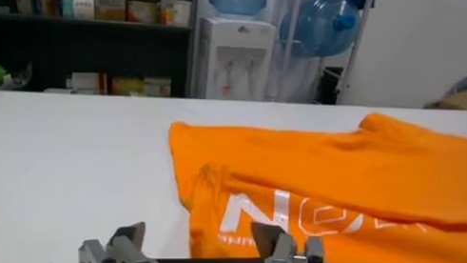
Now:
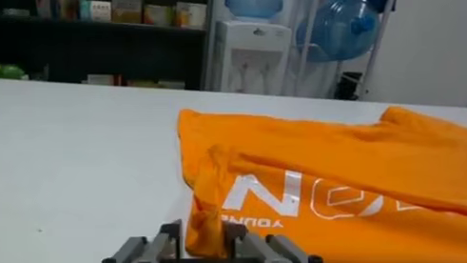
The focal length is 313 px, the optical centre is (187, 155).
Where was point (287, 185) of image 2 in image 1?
[277, 204]
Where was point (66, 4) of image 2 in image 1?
[47, 0]
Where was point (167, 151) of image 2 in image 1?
[160, 168]
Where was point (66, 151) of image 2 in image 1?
[61, 171]
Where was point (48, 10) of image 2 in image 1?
[28, 6]
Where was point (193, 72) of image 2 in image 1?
[179, 70]
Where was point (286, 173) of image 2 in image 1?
[276, 193]
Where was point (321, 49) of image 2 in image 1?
[303, 45]
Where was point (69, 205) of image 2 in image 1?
[71, 231]
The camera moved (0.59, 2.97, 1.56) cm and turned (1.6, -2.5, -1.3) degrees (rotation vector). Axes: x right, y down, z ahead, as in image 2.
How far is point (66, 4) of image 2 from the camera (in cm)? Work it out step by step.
In image 1: (47, 0)
Lens distortion: small
With the camera's turn undone = (47, 0) rotated by (-1.6, 2.5, 1.3) degrees = (68, 11)
Shift in y = 11 − 4 = 7 px, too small to triangulate
Estimated depth ≈ 154.7 cm
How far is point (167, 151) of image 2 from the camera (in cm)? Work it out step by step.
In image 1: (160, 168)
Lens distortion: small
With the camera's turn undone = (160, 168) rotated by (-1.6, 2.5, 1.3) degrees = (173, 176)
Shift in y = 176 − 151 = 25 px
Pixels from centre = 176 − 155 = 21 px
Depth = (focal length × move down − pixels from centre × move ahead) / shift = (313 × 2.97 − 21 × 1.56) / 25 = (929.61 − 32.76) / 25 = 896.85 / 25 = 35.9 cm
